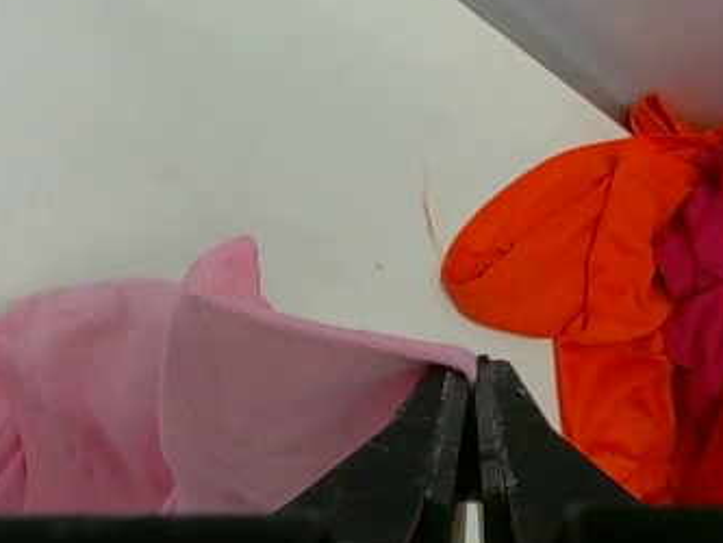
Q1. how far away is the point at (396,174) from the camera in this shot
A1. 46.0 centimetres

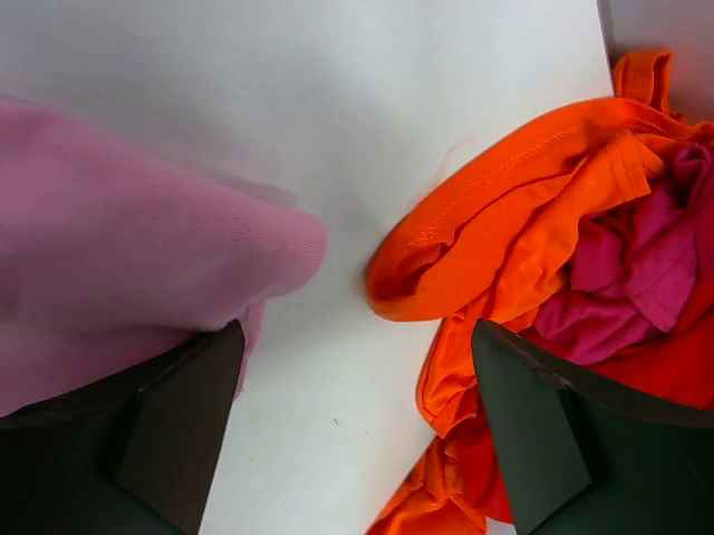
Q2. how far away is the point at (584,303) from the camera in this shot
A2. 27.5 centimetres

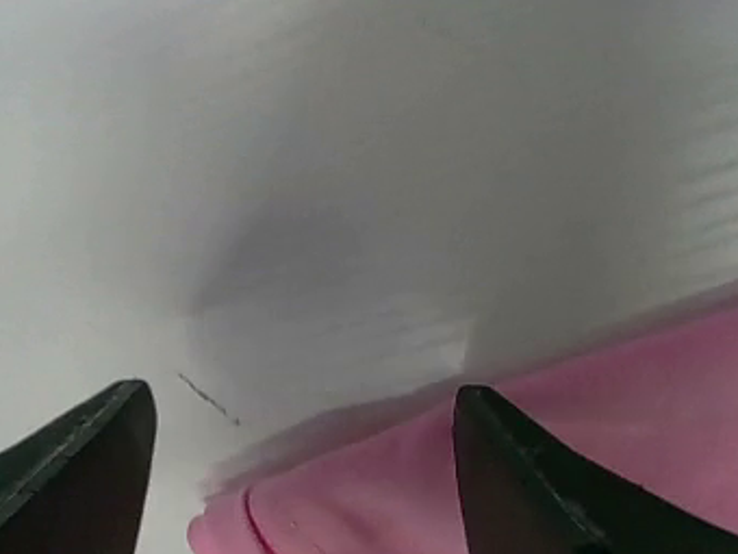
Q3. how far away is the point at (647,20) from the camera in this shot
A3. 11.9 centimetres

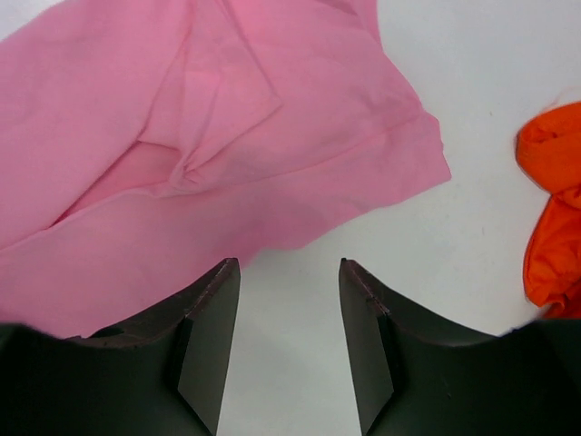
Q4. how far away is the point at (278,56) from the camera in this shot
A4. 26.8 centimetres

